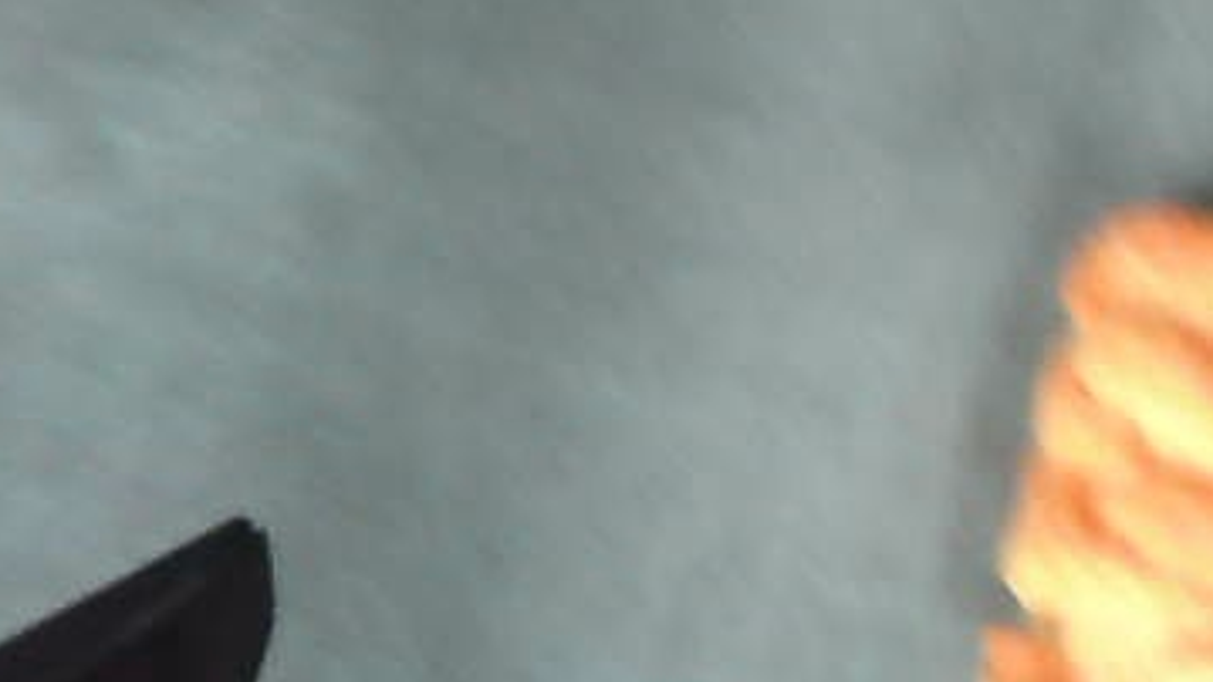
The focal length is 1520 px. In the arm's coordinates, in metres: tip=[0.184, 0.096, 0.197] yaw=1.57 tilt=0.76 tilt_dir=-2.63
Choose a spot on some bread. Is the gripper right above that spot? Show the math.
Bread: pixel (1191, 525)
Where the gripper would land: (1203, 596)
Offset right in the image: about -0.002 m
Offset up in the image: about 0.012 m
Image right, in the arm's axes = (cos(yaw), sin(yaw)) = (cos(1.57), sin(1.57)) = (0.001, 1.000)
Image up, in the arm's axes = (-sin(yaw), cos(yaw)) = (-1.000, 0.001)
Move = offset right * image right + offset up * image up = -0.002 * (0.001, 1.000) + 0.012 * (-1.000, 0.001) = (-0.012, -0.002) m
Goal = tip + move = (0.184, 0.096) + (-0.012, -0.002) = (0.172, 0.094) m
Length of the move = sqrt((-0.012)^2 + (-0.002)^2) = 0.012 m
Lined up (within 0.02 m)? 0.012 < 0.02, so yes
